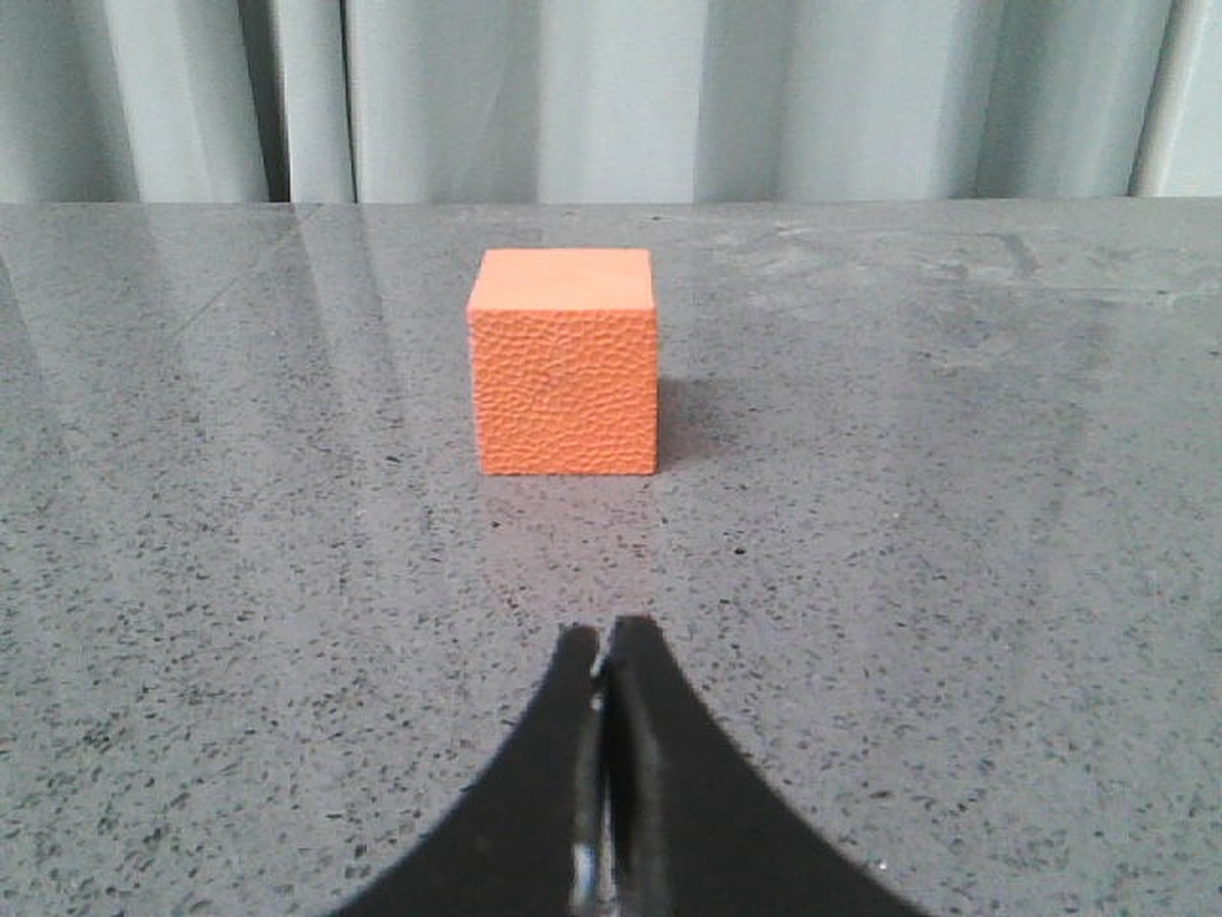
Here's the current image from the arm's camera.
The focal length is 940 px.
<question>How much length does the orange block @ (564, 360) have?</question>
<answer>Somewhere around 8.2 cm.</answer>
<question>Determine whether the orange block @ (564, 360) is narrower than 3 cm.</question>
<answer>No.</answer>
